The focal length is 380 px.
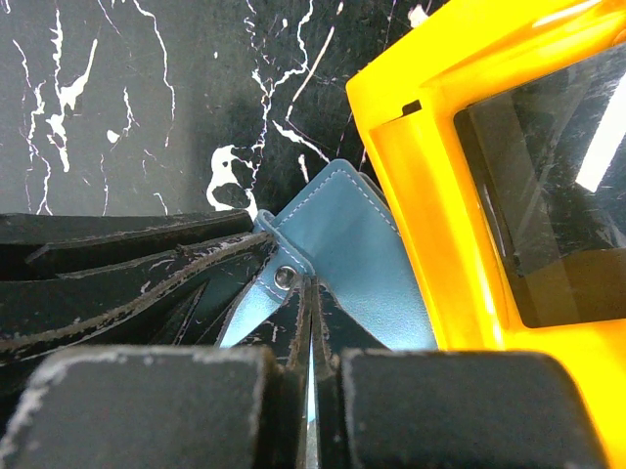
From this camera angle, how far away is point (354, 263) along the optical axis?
142 millimetres

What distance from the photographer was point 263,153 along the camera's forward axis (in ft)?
0.51

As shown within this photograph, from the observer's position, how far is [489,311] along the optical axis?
106mm

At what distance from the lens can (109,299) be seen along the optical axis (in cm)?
8.5

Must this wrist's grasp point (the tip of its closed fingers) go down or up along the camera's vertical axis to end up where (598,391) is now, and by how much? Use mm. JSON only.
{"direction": "down", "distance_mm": 27}

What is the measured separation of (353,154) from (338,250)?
3.7cm

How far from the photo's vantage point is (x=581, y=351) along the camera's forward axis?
129 mm

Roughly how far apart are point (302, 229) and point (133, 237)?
0.193ft

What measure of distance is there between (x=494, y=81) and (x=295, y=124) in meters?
0.07

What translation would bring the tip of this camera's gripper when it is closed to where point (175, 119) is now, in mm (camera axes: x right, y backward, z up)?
(-58, -11, 70)

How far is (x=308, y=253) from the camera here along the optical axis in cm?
14.7

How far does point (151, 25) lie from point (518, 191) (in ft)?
0.50

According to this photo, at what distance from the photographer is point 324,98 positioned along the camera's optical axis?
0.463ft

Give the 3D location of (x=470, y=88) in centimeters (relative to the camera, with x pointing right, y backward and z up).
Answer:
(5.0, -12.4, 4.9)

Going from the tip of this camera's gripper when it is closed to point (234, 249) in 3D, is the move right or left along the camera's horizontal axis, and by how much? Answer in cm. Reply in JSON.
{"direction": "left", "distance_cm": 2.5}

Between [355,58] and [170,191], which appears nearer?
[355,58]

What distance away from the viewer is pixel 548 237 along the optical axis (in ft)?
0.42

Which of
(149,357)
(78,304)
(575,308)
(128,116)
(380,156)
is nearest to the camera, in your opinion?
(149,357)

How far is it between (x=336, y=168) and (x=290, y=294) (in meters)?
0.05

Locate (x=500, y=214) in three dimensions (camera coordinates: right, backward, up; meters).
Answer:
(0.063, -0.132, 0.008)

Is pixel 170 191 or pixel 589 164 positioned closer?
pixel 589 164

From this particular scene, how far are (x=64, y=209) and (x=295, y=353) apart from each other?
0.17 m

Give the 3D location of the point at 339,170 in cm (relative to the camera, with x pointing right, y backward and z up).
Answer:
(0.8, -13.5, 2.4)

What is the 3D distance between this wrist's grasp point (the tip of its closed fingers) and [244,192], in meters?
0.05

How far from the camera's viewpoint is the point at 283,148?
0.499ft

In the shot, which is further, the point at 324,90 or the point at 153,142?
the point at 153,142

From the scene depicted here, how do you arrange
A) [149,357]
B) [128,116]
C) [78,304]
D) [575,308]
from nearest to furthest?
[149,357]
[78,304]
[575,308]
[128,116]
